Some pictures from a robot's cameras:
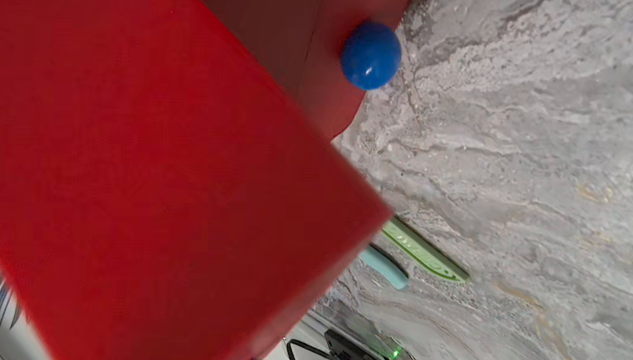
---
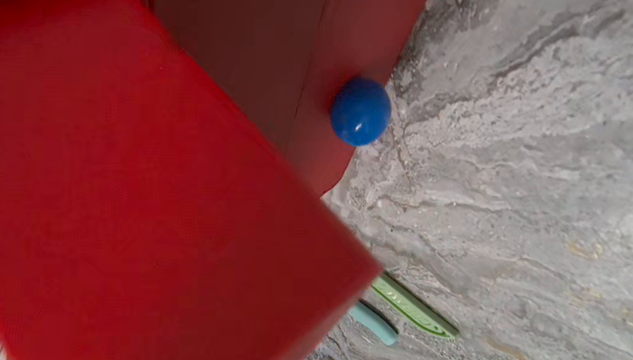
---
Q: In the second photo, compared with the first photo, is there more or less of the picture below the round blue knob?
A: Less
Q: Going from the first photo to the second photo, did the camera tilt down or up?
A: Up
